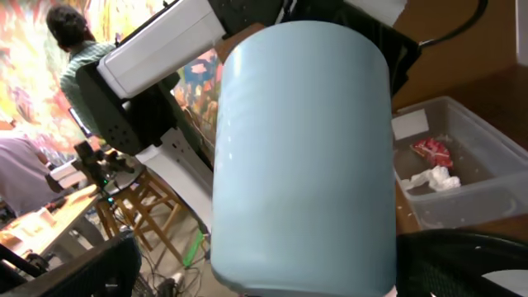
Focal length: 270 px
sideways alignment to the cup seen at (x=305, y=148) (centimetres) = right: 1.3
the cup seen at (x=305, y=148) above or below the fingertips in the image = above
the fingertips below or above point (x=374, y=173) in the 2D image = below
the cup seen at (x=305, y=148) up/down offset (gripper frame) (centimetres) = up: 3.8
